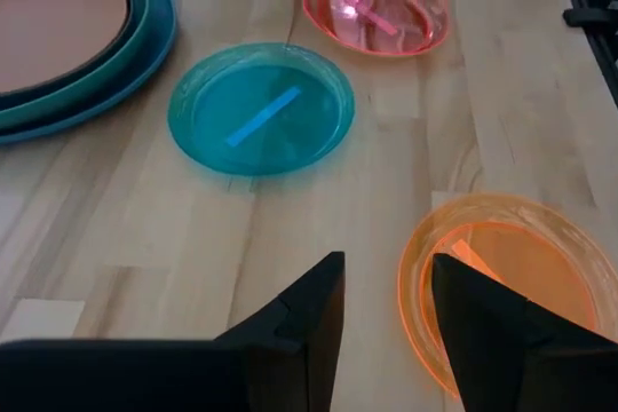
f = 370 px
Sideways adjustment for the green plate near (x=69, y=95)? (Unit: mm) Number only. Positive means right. -237
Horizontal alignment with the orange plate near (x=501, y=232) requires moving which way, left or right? right
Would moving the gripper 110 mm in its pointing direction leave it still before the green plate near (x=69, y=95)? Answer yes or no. yes
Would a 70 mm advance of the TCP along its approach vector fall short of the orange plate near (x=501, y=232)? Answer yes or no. yes
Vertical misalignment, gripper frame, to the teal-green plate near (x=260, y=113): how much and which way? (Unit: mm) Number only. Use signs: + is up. +24
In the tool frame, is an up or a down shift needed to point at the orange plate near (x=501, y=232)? down
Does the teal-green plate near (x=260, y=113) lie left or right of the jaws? left
